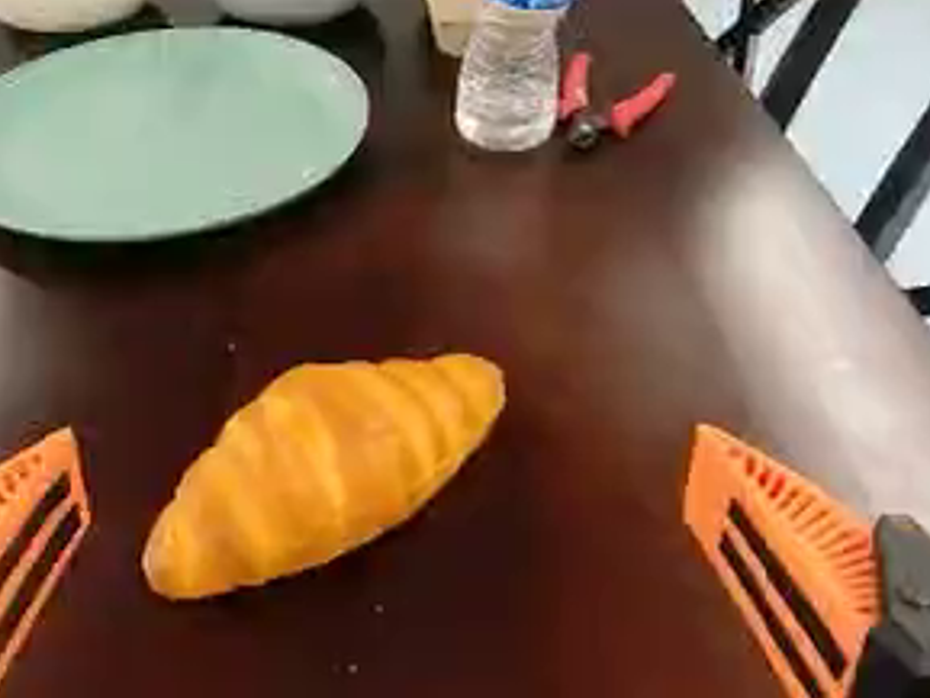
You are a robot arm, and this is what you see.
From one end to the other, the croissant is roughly 138 mm.
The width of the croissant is 61 mm.
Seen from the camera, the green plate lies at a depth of 467 mm.
